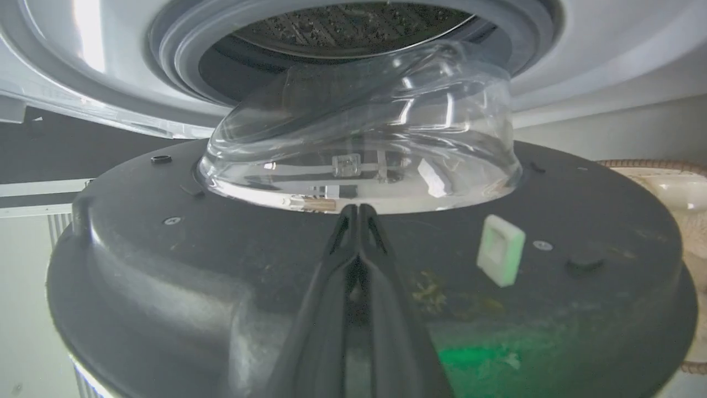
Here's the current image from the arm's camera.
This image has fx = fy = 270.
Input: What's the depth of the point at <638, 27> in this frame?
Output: 0.168 meters.
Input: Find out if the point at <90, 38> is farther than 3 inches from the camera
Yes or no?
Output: Yes.
